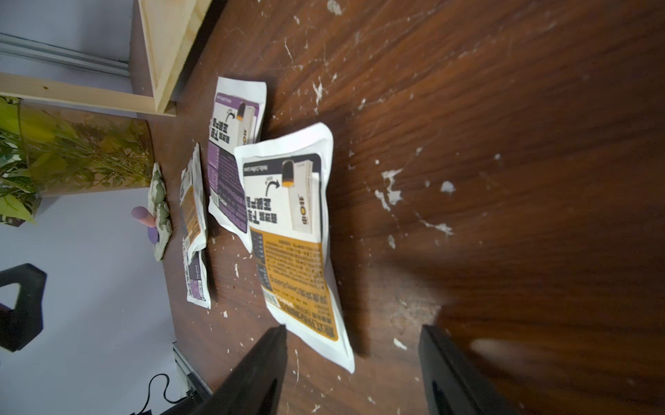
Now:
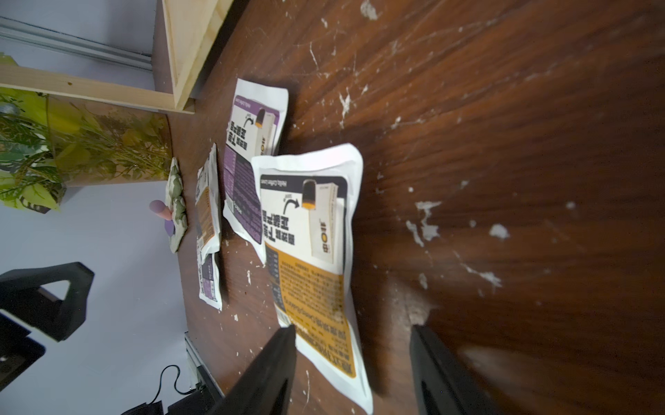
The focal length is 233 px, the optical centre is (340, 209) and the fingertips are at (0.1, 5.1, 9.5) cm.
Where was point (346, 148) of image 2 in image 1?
[319, 127]
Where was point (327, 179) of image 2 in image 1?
[303, 157]
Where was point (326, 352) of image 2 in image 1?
[310, 321]
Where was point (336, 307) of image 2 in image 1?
[316, 273]
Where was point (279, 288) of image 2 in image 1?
[265, 268]
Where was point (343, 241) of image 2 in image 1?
[319, 211]
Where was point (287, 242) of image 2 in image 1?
[270, 222]
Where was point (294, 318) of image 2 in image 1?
[280, 294]
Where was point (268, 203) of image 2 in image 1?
[252, 188]
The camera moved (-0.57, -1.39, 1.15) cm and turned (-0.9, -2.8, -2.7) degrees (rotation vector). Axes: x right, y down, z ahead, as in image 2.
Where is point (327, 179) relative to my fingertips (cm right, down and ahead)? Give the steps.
In image 1: (303, 157)
Lens distortion: small, but non-square pixels can throw off triangulation
Depth by eye ≈ 10.5 cm
Right of the camera = (x − centre x) × depth / focal length = (327 − 340) × 10.5 / 233 = -0.6 cm
Down from the camera = (y − centre y) × depth / focal length = (179 − 209) × 10.5 / 233 = -1.4 cm
Offset = (right, down, depth) − fingertips = (-0.6, -1.4, 10.5) − (0.1, 5.1, 9.5) = (-0.7, -6.5, 1.0) cm
Between the fingers? no
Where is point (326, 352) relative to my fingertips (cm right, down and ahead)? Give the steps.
In image 1: (310, 321)
Lens distortion: small
Without the rotation = (310, 321) rotated by (0.9, 2.8, 2.7) degrees = (317, 315)
Disparity in y = 315 − 352 = -37 px
Pixels from centre = 315 − 209 = 106 px
Depth = (focal length × move down − pixels from centre × move ahead) / disparity = (233 × (-1.39) − 106 × 1.15) / (-37) = (-323.87 − 121.9) / (-37) = -445.77 / (-37) = 12.0 cm
Right of the camera ≈ -0.8 cm
Down from the camera ≈ 6.9 cm
Offset = (right, down, depth) − fingertips = (-0.8, 6.9, 12.0) − (0.1, 5.1, 9.5) = (-0.9, 1.8, 2.5) cm
Between the fingers? no
